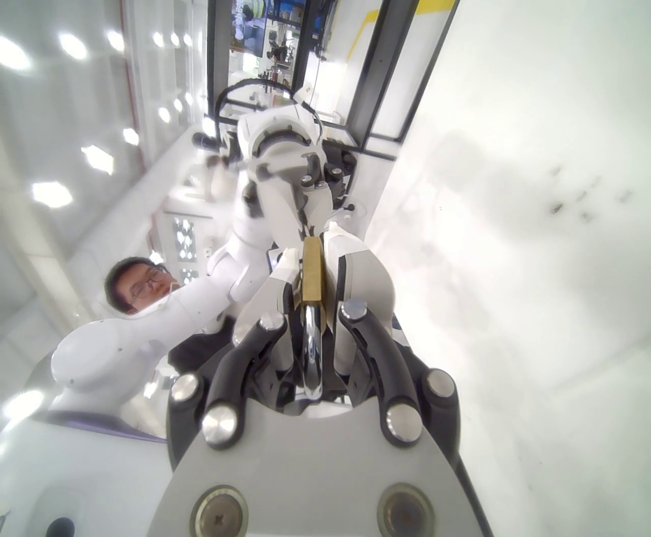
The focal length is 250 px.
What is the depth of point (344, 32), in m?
2.740
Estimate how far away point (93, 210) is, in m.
3.694
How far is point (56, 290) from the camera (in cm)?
326.0
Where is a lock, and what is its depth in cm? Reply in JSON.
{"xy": [310, 286], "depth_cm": 9.8}
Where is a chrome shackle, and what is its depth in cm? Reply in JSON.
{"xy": [310, 345], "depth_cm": 9.8}
